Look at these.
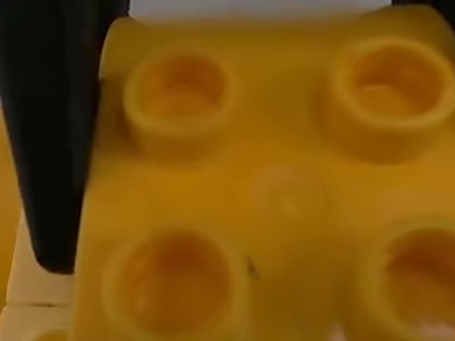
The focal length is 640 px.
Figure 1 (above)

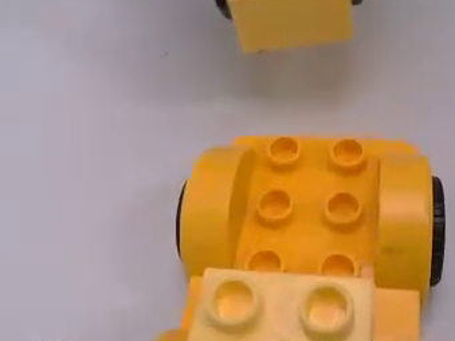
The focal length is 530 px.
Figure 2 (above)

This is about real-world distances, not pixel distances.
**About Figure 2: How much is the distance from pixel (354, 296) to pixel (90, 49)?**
Approximately 15.9 centimeters.

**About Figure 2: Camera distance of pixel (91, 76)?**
Looks like 20.4 centimeters.

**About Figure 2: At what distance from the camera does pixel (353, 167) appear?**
Roughly 12.6 centimeters.

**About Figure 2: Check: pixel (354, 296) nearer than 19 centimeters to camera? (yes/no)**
yes

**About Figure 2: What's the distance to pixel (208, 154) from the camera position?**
Estimated at 13.0 centimeters.

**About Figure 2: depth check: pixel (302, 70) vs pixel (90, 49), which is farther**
Pixel (90, 49).

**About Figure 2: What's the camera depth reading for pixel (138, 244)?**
Somewhere near 15.5 centimeters.

